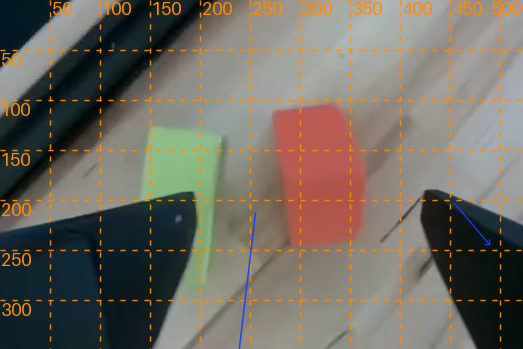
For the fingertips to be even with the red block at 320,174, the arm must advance 32 millimetres.
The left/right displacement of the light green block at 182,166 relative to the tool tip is 46 millimetres left.
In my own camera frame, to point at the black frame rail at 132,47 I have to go up.
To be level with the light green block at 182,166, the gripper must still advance 38 millimetres.
